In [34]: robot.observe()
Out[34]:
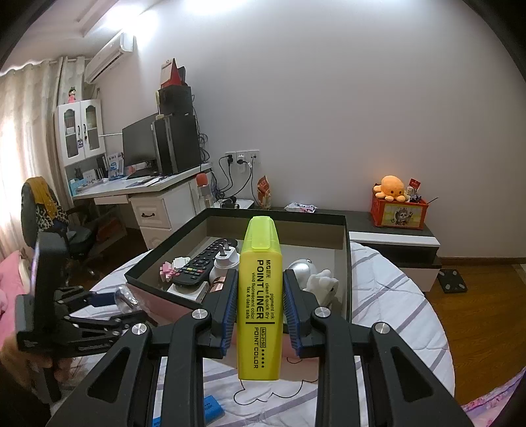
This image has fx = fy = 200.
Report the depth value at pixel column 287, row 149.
The depth is 119cm.
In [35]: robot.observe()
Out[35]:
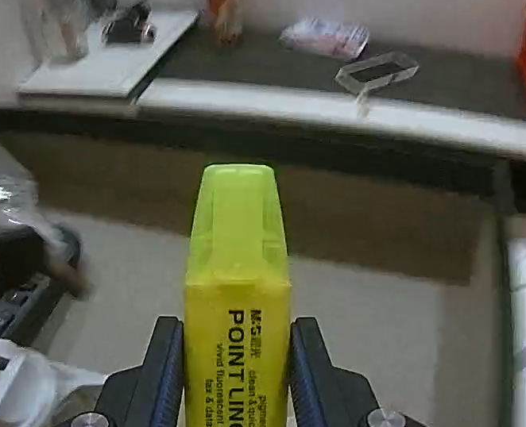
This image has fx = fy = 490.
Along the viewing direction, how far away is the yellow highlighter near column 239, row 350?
I'd say 11cm.
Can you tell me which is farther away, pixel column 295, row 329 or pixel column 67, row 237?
I'd go with pixel column 67, row 237.
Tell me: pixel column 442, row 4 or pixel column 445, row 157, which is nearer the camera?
Closer: pixel column 445, row 157
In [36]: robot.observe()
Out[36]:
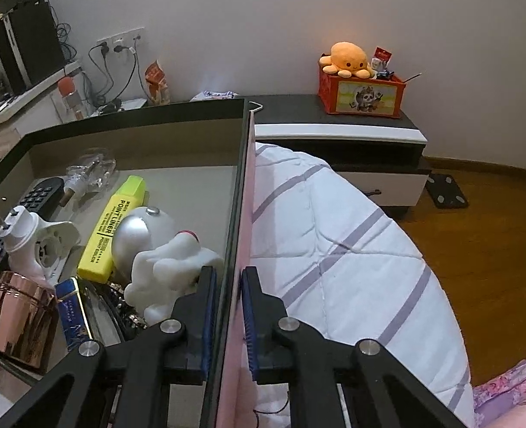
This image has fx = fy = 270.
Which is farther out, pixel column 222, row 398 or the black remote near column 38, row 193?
The black remote near column 38, row 193 is further away.
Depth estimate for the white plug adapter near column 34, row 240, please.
It's 13cm away.
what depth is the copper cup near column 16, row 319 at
It's about 9cm away.
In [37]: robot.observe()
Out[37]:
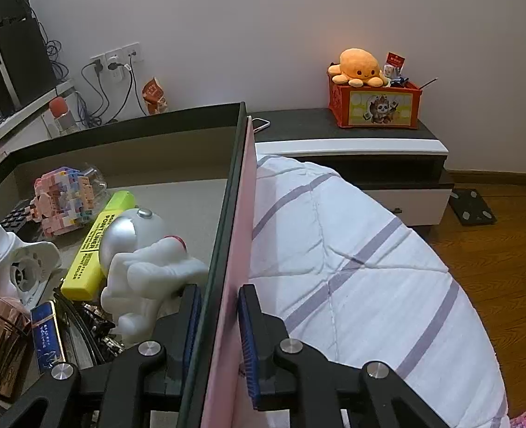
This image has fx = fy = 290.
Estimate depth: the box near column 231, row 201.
13cm or so.
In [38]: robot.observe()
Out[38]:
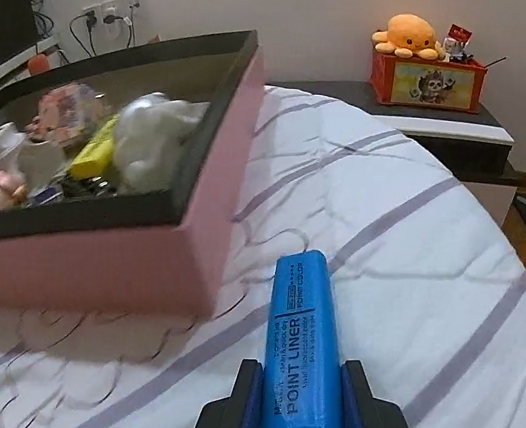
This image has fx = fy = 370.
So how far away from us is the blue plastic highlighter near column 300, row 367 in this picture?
Close to 11cm.
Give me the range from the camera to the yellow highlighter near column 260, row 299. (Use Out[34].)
10cm from the camera.
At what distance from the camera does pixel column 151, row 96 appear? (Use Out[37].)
Its depth is about 99cm.
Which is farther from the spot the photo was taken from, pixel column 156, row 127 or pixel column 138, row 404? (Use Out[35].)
The more distant is pixel column 156, row 127.
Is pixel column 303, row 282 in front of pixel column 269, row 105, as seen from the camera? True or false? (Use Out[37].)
true
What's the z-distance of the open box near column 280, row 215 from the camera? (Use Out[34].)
Around 37cm.
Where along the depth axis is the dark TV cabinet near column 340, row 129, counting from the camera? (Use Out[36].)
89cm.
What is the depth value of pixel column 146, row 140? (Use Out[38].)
17cm, roughly.
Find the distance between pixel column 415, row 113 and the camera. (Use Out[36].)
Around 115cm.
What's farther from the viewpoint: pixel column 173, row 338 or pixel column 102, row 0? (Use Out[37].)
Pixel column 102, row 0 is the more distant one.
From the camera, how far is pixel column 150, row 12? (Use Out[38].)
109cm from the camera.
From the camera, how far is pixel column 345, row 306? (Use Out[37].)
It's about 14cm away.
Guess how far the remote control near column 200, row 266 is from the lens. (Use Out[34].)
Roughly 28cm.
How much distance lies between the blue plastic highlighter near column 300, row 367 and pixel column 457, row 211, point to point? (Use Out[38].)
They're about 12cm apart.
